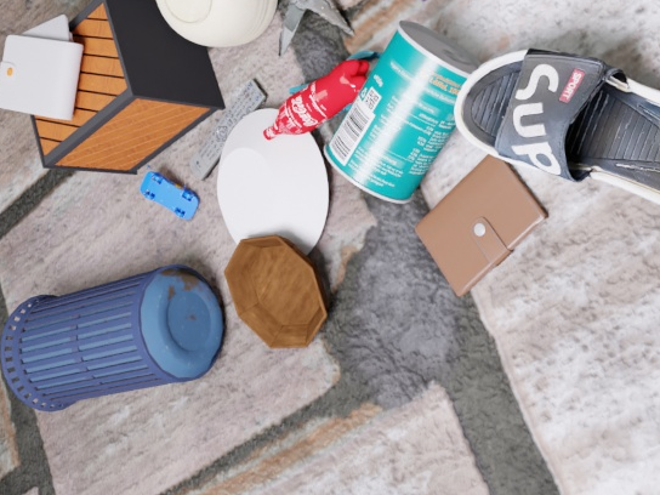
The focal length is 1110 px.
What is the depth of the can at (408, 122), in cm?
106.2
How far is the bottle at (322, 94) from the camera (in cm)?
114.1
